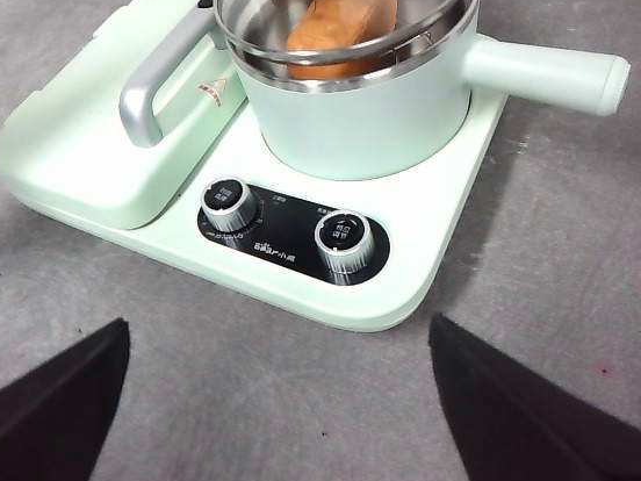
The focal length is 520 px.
how much do we shift the wrist sideways to center the fingers on the potato
A) 4.0 centimetres to the left
B) 4.0 centimetres to the right
B
Compute the up-down displacement of the potato from the gripper's pointing axis in the gripper frame.
A) 6.7 centimetres up
B) 6.7 centimetres down
A
fingertips to the small steamer under 40 centimetres?
A) No
B) Yes
B
